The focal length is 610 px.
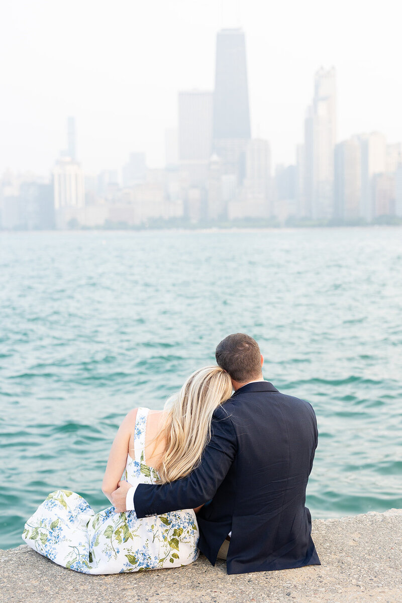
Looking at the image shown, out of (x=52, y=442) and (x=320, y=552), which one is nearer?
(x=320, y=552)

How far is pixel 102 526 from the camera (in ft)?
8.54

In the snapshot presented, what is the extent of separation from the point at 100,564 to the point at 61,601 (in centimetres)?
23

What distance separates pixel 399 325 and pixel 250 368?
1309 cm

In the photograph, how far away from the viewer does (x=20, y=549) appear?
3.05 meters

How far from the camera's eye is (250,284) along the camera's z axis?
28109 mm

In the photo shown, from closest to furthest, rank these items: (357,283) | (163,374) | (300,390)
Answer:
(300,390)
(163,374)
(357,283)

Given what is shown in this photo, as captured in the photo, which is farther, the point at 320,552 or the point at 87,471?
the point at 87,471

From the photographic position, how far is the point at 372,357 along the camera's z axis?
10773 millimetres

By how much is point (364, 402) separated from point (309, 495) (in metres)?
2.99

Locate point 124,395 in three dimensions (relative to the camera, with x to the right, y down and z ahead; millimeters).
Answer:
(-1067, 1314, 8539)

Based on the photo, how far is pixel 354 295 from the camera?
22281mm

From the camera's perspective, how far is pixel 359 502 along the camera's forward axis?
485 centimetres

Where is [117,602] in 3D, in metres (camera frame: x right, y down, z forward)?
(-0.33, 1.20, 2.43)

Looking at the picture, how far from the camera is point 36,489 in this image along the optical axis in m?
5.27

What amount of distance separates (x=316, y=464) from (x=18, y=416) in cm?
376

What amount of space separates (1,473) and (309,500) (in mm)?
2798

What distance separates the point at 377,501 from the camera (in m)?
4.86

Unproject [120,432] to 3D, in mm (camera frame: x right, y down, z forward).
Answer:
(-332, 539, 2510)

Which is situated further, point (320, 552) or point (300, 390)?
point (300, 390)

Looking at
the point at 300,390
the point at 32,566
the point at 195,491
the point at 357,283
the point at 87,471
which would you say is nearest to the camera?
the point at 195,491

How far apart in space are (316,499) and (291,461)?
268 centimetres

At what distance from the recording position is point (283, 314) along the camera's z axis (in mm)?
17594
